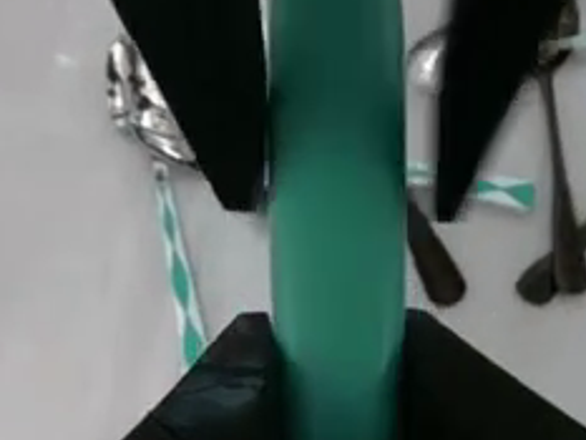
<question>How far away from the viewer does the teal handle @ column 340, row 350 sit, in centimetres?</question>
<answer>9.0 centimetres</answer>
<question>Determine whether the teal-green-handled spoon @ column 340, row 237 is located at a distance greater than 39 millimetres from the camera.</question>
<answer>yes</answer>
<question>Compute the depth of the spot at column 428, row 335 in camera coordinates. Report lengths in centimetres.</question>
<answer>9.7 centimetres</answer>
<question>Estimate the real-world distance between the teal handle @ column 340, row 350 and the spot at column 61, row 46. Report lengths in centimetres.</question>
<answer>39.9 centimetres</answer>
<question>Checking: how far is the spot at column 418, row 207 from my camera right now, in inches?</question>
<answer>16.1 inches</answer>
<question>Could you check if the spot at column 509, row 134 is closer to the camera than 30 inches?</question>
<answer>yes</answer>
